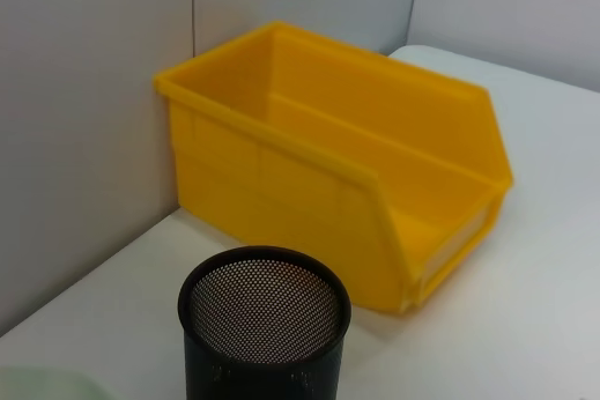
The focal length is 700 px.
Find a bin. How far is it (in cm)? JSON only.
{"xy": [324, 190], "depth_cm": 43.4}
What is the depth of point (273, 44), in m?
0.57
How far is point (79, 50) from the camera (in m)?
0.43
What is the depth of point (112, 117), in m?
0.47
